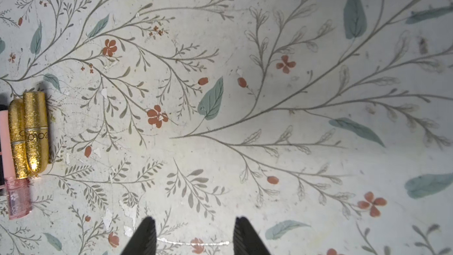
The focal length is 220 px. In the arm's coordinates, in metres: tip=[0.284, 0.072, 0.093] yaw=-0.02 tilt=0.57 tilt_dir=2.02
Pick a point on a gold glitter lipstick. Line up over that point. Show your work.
Gold glitter lipstick: at (36, 120)
Where the gripper would land: (227, 178)
Offset right in the picture ≈ -0.183 m
Offset up in the picture ≈ 0.039 m
Picture right, in the arm's axes = (cos(yaw), sin(yaw)) = (cos(-0.02), sin(-0.02)) = (1.000, -0.020)
Picture up, in the arm's axes = (-sin(yaw), cos(yaw)) = (0.020, 1.000)
Move = offset right × picture right + offset up × picture up = -0.183 × (1.000, -0.020) + 0.039 × (0.020, 1.000) = (-0.182, 0.043) m
Target = tip + move = (0.284, 0.072) + (-0.182, 0.043) = (0.102, 0.115) m
Distance to move = √((-0.182)² + 0.043²) = 0.187 m
Lined up to begin with (within 0.02 m)? 0.187 ≥ 0.02, so no
